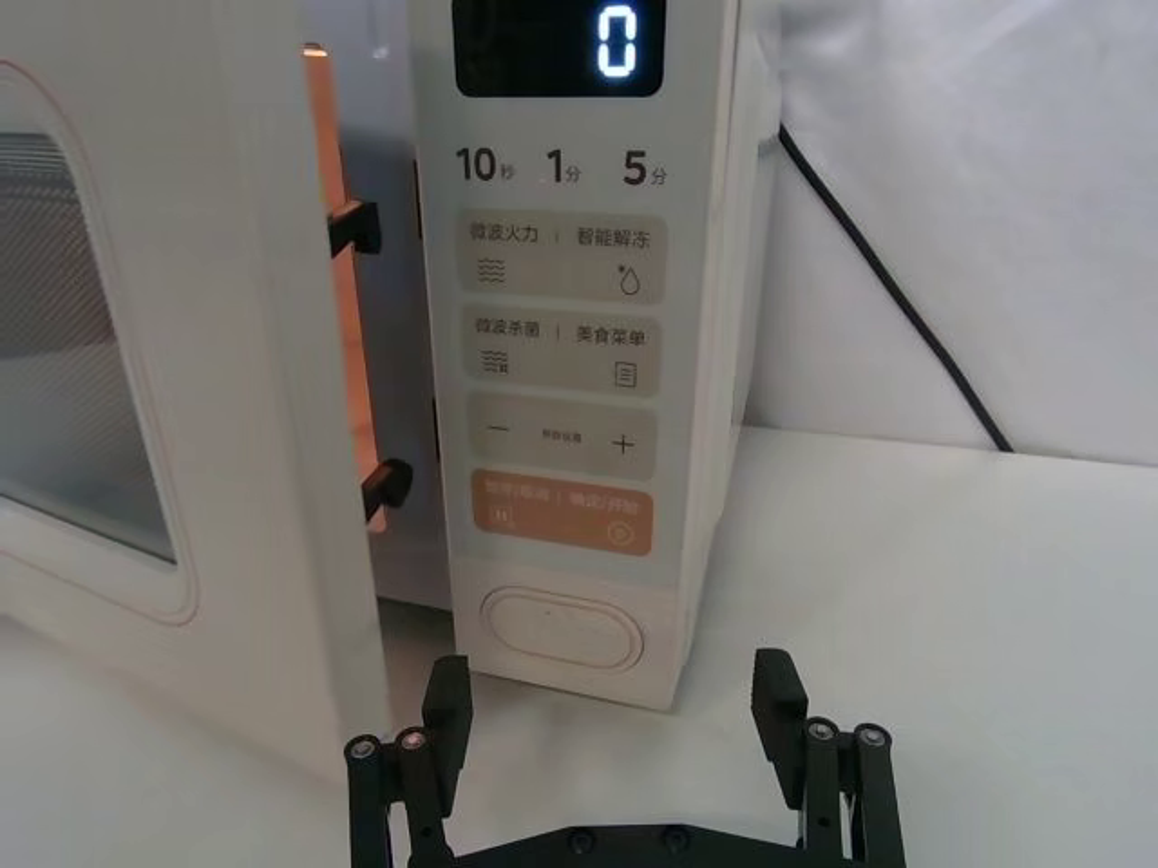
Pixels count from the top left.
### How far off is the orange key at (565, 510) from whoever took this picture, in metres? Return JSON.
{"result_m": 0.225}

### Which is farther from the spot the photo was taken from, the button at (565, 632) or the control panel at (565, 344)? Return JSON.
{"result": "button"}

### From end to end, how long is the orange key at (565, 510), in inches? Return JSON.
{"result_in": 2.3}

